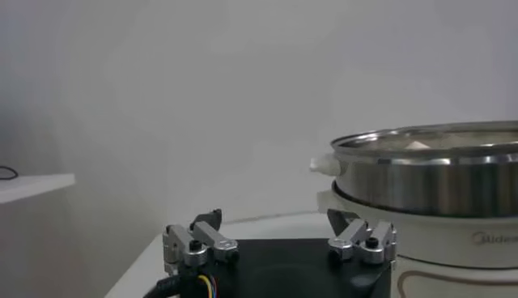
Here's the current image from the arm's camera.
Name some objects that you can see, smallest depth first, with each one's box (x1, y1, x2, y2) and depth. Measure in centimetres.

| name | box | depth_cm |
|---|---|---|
| white electric steamer pot | [311, 121, 518, 298] | 26.0 |
| white wall shelf | [0, 174, 75, 204] | 40.5 |

